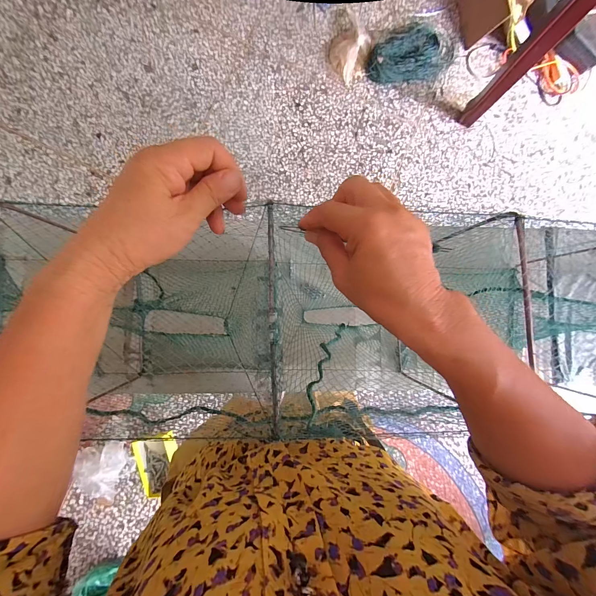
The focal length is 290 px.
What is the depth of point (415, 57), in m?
1.189
